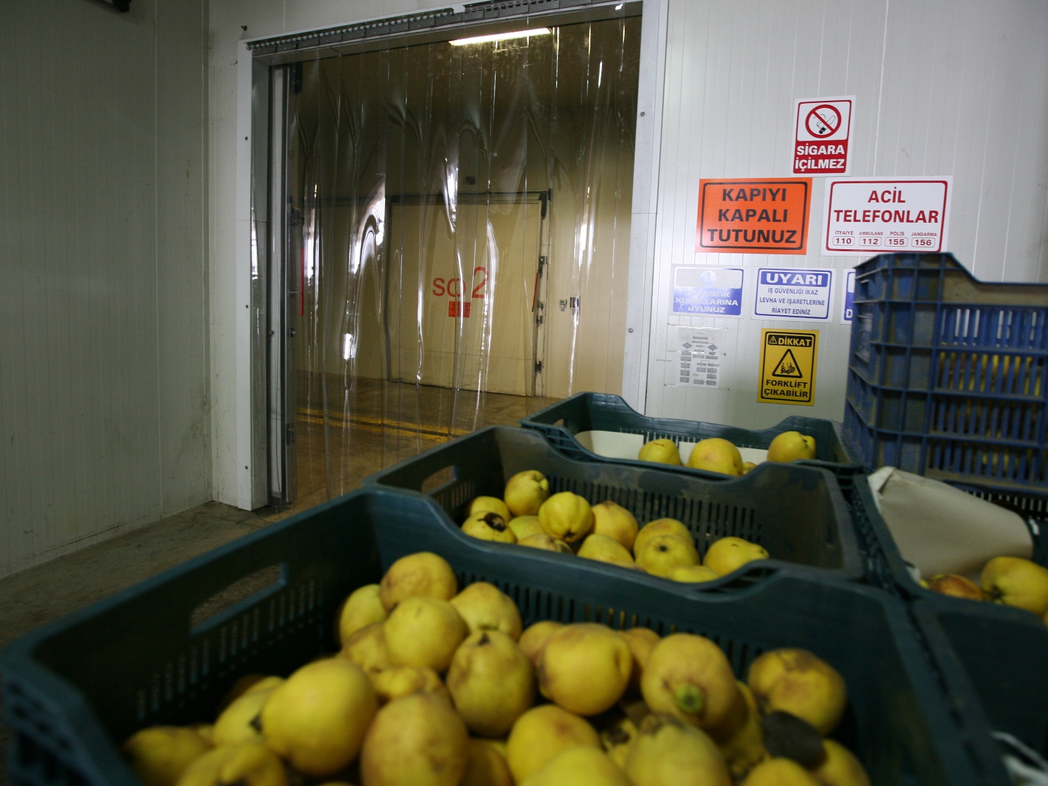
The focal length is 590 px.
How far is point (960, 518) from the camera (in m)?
0.99
